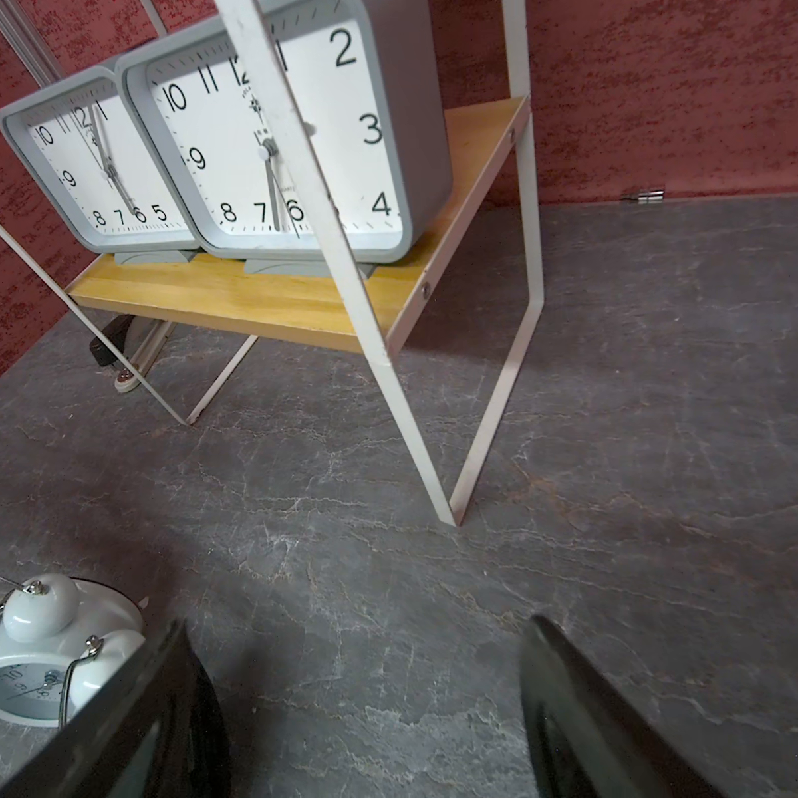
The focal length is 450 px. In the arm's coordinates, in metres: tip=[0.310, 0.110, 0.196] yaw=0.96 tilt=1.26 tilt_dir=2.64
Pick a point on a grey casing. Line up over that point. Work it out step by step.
Grey casing: pixel (398, 84)
Spot straight below the gripper: (475, 772)
Error right in the image ≈ 0.035 m, after correcting for the viewing angle (in raw pixels, the point is left of the landing spot)
Error up in the image ≈ 0.153 m
Image right, in the arm's axes = (cos(yaw), sin(yaw)) = (cos(0.96), sin(0.96)) = (0.574, 0.819)
Image up, in the arm's axes = (-sin(yaw), cos(yaw)) = (-0.819, 0.574)
Move = error right × image right + error up × image up = 0.035 × (0.574, 0.819) + 0.153 × (-0.819, 0.574) = (-0.105, 0.116) m
Target = tip + move = (0.310, 0.110) + (-0.105, 0.116) = (0.205, 0.226) m
Distance to move = √((-0.105)² + 0.116²) = 0.156 m
Lined up already (within 0.02 m)? 0.156 ≥ 0.02, so no
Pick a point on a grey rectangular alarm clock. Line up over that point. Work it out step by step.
Grey rectangular alarm clock: pixel (220, 139)
Spot straight below the gripper: (475, 772)
Error right in the image ≈ -0.054 m
Error up in the image ≈ 0.208 m
Image right, in the arm's axes = (cos(yaw), sin(yaw)) = (cos(0.96), sin(0.96)) = (0.574, 0.819)
Image up, in the arm's axes = (-sin(yaw), cos(yaw)) = (-0.819, 0.574)
Move = error right × image right + error up × image up = -0.054 × (0.574, 0.819) + 0.208 × (-0.819, 0.574) = (-0.201, 0.075) m
Target = tip + move = (0.310, 0.110) + (-0.201, 0.075) = (0.109, 0.185) m
Distance to move = √((-0.201)² + 0.075²) = 0.215 m
Lined up already (within 0.02 m)? 0.215 ≥ 0.02, so no
